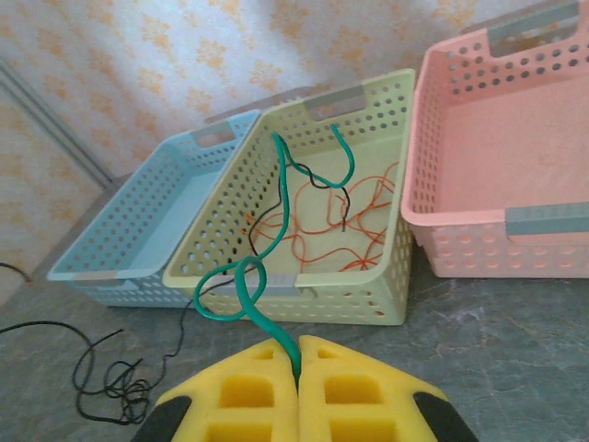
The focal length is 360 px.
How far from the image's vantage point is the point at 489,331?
9.97 inches

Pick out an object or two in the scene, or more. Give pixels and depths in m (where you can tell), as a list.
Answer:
- yellow basket [349, 295]: 0.262 m
- green cable [284, 202]

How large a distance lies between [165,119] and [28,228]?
13.79 inches

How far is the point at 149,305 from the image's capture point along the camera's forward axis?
16.87 inches

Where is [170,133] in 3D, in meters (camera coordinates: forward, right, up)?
(0.714, -0.254, 0.169)

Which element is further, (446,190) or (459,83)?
(459,83)

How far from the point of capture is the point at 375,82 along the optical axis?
0.423 meters

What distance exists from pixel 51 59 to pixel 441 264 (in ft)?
2.482

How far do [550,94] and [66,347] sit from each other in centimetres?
65.3

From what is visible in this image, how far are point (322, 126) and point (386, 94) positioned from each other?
9.6 centimetres

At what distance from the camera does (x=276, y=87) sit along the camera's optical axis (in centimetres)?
58.6

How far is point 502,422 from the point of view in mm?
214

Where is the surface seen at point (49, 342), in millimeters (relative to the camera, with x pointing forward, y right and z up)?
(484, -338, -168)

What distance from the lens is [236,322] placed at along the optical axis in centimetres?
36.3

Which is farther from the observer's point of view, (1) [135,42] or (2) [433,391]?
(1) [135,42]

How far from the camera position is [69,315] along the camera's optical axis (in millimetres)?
508

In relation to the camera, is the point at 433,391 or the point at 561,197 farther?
the point at 561,197

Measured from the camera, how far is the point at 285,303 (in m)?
0.298
